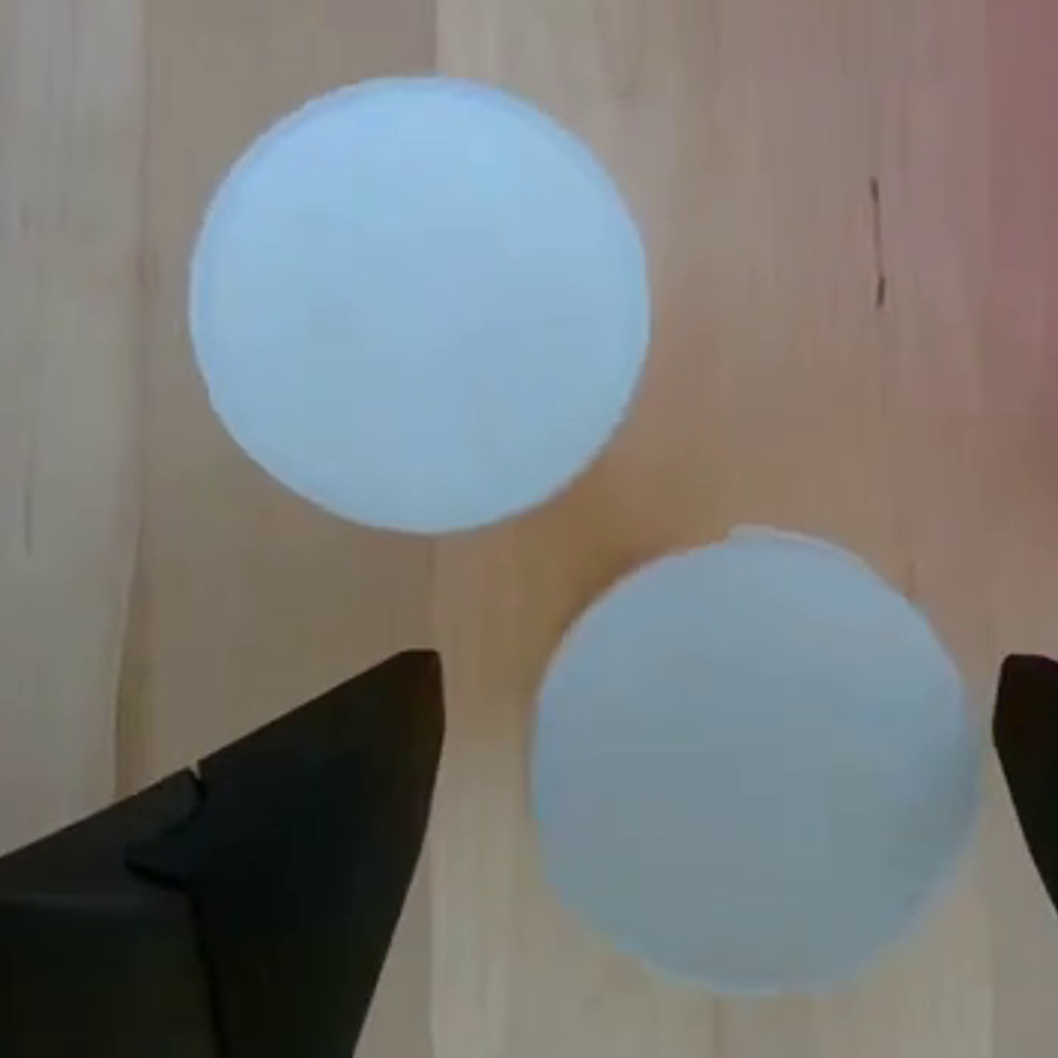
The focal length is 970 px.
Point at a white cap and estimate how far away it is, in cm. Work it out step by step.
Pixel: (422, 306)
Edge pixels: (192, 304), (647, 304)
Size in the image = 647 - 192 = 455 px
Physical size ≈ 4.4 cm
Distance from the camera = focal length * physical size / size in the image = 970 * 4.4 / 455 = 9.4 cm
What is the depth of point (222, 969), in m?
0.063
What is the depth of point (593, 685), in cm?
9.4
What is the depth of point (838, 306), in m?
0.163
